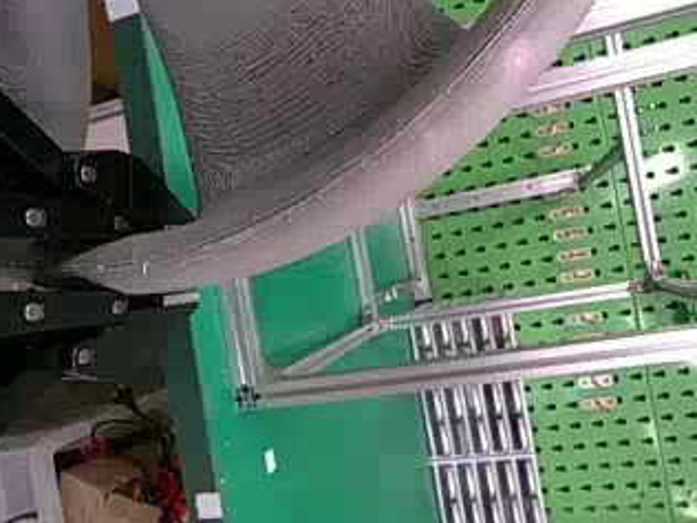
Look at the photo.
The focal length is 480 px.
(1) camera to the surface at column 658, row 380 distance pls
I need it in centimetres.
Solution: Around 101.9 cm.
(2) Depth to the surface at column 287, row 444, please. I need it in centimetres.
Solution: Estimated at 46.9 cm.
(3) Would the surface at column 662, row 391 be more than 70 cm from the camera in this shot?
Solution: yes
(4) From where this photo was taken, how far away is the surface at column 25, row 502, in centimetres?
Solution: Estimated at 82.9 cm.
